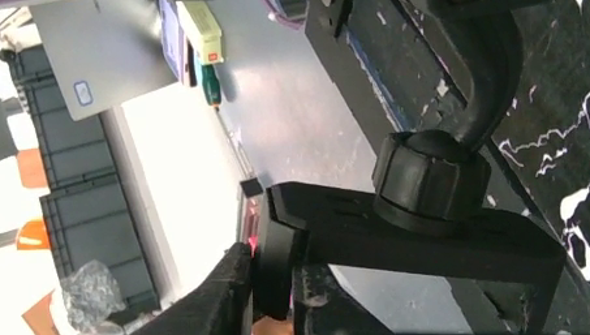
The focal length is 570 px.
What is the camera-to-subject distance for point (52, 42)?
938mm

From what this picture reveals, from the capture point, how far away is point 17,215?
2626 mm

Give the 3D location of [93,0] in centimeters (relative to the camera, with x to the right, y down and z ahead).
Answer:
(-34.8, -28.7, 98.6)

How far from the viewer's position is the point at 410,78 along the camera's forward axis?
15.36 inches

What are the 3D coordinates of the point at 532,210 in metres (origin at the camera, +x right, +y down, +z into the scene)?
(0.131, 0.024, 0.308)

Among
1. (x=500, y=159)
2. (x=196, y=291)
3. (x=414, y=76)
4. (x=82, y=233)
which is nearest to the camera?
(x=196, y=291)

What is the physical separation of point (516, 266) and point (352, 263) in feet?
0.125

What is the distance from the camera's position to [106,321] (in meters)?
2.141

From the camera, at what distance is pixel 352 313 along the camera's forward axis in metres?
0.094

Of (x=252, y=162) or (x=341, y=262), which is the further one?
(x=252, y=162)

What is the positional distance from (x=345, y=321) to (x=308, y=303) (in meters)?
0.010

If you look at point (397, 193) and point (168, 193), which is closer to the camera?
point (397, 193)

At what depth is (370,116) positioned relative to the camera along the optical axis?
0.454m

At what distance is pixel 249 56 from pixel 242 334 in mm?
647

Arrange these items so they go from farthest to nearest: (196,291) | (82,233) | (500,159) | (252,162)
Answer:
(82,233)
(252,162)
(500,159)
(196,291)

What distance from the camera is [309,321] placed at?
9.0 cm

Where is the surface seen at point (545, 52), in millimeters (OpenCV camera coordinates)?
(119, -54, 268)

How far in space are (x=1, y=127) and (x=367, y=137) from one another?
32.53 inches

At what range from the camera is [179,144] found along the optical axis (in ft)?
8.274

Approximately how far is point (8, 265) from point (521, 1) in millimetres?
2781

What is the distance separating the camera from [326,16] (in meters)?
0.473

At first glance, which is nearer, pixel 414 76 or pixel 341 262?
pixel 341 262

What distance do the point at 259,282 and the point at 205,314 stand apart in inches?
1.49
